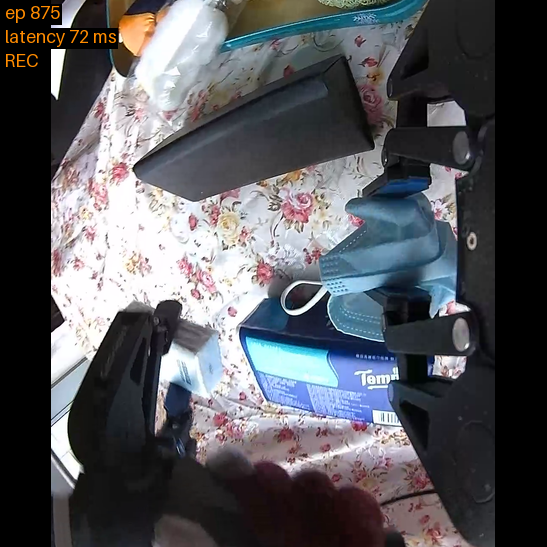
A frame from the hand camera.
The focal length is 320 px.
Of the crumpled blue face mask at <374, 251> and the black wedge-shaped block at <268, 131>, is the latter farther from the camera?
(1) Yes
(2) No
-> 1
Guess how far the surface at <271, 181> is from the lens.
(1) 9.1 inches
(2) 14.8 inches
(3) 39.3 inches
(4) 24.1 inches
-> 1
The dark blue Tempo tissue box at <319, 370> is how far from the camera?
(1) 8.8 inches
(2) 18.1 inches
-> 1
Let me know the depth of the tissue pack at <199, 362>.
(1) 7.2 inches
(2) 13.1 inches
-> 1
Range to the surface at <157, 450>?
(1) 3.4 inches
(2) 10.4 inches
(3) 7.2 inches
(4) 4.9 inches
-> 4
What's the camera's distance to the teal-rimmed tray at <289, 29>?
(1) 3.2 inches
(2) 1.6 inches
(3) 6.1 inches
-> 3
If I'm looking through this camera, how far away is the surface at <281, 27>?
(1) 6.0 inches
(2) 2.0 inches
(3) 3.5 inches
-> 1
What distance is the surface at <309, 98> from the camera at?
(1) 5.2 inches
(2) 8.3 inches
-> 1
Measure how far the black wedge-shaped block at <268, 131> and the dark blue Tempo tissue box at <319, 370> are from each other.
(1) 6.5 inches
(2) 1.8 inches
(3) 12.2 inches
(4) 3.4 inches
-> 1
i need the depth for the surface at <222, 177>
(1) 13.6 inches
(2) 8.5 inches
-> 2
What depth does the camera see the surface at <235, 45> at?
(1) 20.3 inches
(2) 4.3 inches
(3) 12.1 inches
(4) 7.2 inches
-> 4
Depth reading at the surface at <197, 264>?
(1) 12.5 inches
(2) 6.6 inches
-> 1
